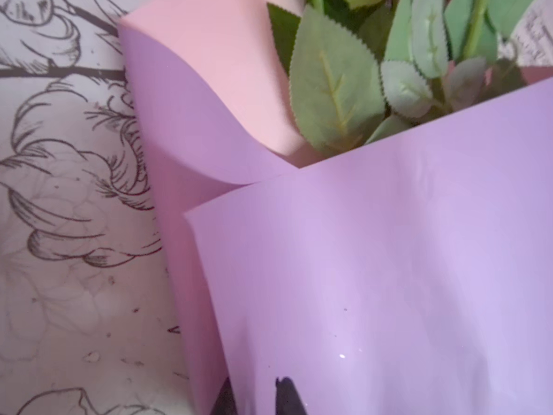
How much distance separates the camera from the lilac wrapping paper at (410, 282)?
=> 0.141m
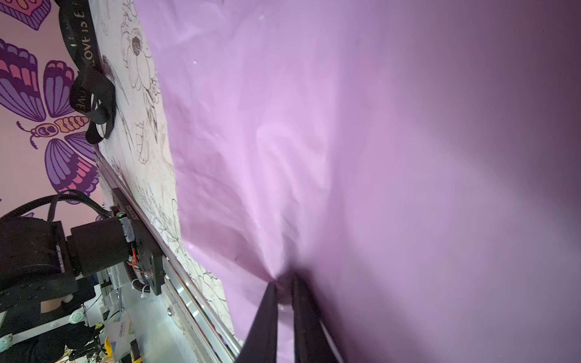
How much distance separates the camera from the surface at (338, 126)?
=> 0.061m
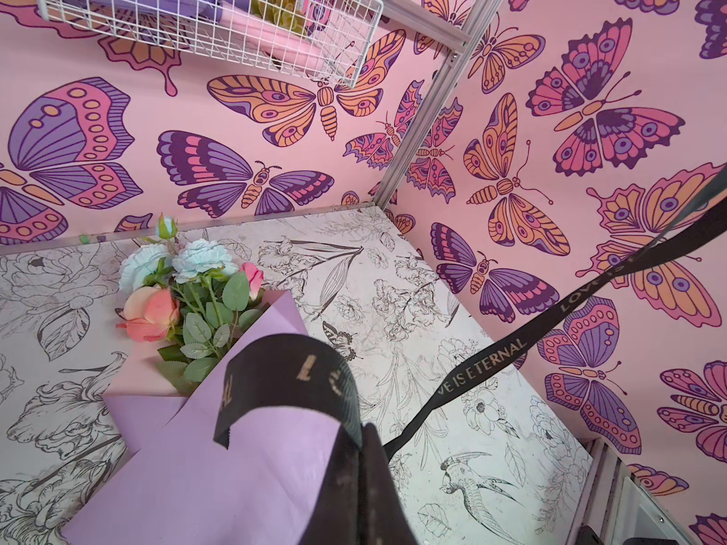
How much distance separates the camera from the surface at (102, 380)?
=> 0.349m
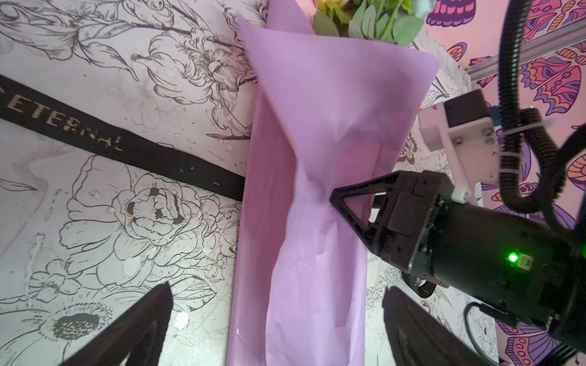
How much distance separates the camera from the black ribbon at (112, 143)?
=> 0.155m
